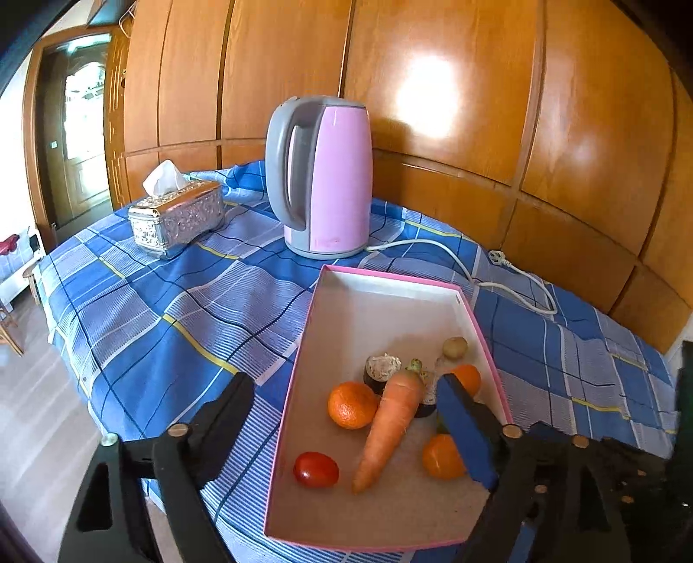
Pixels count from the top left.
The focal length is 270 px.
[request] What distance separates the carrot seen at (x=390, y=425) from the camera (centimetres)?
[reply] That's 17.3 centimeters.
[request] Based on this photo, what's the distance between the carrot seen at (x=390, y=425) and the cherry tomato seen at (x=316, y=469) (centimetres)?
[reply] roughly 6.0 centimeters
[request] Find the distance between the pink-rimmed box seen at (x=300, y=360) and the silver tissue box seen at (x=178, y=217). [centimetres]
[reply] 34.6 centimeters or so.
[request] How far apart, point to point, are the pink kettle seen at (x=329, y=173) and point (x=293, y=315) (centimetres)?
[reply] 19.4 centimeters
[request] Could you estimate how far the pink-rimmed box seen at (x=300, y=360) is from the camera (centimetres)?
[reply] It's about 22.5 centimeters away.
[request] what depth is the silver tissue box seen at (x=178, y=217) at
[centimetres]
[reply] About 37.3 centimeters from the camera.
